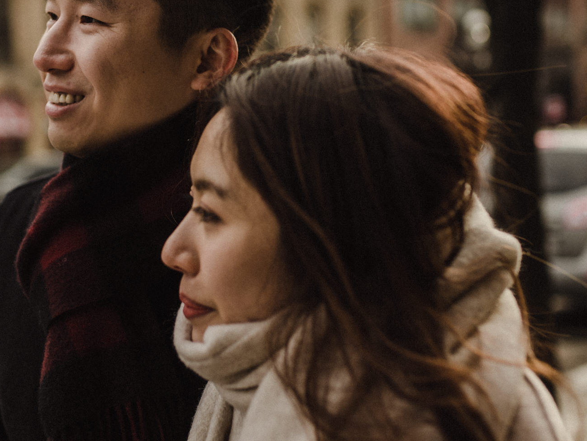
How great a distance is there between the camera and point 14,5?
28.3 m

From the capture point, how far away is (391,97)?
3.46ft

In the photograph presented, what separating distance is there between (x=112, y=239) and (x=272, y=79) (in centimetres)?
44

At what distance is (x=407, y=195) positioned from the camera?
1.02m

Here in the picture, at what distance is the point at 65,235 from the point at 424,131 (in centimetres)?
65

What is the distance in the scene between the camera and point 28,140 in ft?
93.0

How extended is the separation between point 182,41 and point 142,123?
147mm

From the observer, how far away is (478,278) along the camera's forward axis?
3.47 ft

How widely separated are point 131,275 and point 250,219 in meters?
0.37

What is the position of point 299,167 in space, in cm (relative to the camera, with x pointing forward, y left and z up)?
(102, -1, 6)

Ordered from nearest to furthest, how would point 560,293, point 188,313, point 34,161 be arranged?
point 188,313, point 560,293, point 34,161

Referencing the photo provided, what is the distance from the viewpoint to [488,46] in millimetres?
4360

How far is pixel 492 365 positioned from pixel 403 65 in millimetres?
364

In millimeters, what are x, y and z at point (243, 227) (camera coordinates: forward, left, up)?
(1066, 59, -8)

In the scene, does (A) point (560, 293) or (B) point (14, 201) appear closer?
(B) point (14, 201)

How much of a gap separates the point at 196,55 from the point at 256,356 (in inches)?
23.9

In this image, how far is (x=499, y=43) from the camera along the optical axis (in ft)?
13.7

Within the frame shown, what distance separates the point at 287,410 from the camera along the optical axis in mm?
1027

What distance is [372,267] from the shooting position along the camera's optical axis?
103 centimetres

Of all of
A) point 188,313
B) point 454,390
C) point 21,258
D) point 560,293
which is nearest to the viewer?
point 454,390

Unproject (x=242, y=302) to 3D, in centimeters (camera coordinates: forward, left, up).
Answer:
(108, 6, -10)
